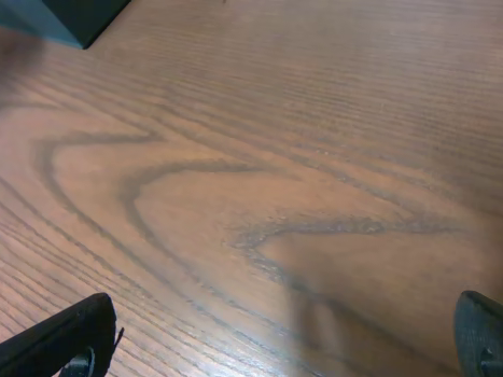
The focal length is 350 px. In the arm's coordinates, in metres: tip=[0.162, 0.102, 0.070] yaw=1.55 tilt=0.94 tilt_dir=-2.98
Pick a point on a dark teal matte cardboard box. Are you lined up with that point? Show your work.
Dark teal matte cardboard box: at (46, 16)
Where the gripper would land if it went straight down: (321, 346)
Gap right in the image ≈ -0.218 m
Gap up in the image ≈ 0.258 m
Image right, in the arm's axes = (cos(yaw), sin(yaw)) = (cos(1.55), sin(1.55)) = (0.021, 1.000)
Image up, in the arm's axes = (-sin(yaw), cos(yaw)) = (-1.000, 0.021)
Move = gap right × image right + gap up × image up = -0.218 × (0.021, 1.000) + 0.258 × (-1.000, 0.021) = (-0.263, -0.213) m
New position = tip + move = (0.162, 0.102) + (-0.263, -0.213) = (-0.101, -0.111) m
Distance to move = √((-0.263)² + (-0.213)²) = 0.338 m
Lined up (within 0.02 m)? 0.338 ≥ 0.02, so no
